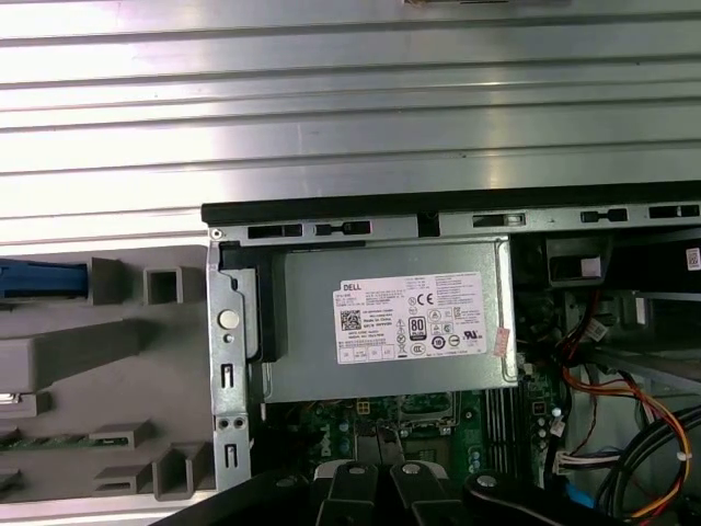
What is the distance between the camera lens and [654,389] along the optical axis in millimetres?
378

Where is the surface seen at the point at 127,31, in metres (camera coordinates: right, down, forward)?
(-0.199, -0.211, 0.382)

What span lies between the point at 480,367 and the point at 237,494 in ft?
0.509

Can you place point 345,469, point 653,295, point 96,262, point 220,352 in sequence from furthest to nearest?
1. point 96,262
2. point 653,295
3. point 220,352
4. point 345,469

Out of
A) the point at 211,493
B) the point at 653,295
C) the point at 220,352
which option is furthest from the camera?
the point at 211,493

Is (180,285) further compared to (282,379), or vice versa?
(180,285)

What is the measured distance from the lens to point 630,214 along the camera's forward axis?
0.715ft

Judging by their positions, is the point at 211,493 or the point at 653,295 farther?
the point at 211,493

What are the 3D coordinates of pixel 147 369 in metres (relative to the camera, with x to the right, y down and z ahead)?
(-0.174, 0.087, 0.368)

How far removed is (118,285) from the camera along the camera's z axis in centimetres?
36.6

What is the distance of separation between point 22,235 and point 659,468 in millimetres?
598

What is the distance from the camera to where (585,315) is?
32.3 cm

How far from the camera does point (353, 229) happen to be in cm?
21.4

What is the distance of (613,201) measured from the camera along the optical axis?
0.711 ft

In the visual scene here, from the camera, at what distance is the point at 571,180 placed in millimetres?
389

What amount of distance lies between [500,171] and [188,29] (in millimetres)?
306

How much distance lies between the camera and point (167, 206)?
0.379m

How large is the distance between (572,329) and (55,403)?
42.9 centimetres

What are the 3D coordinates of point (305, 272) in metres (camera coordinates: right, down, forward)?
(-0.023, 0.002, 0.222)

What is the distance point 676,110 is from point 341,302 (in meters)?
0.385

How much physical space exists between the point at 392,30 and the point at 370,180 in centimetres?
13.8

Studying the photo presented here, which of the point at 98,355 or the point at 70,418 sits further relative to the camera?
the point at 70,418

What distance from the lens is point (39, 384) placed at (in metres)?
0.235
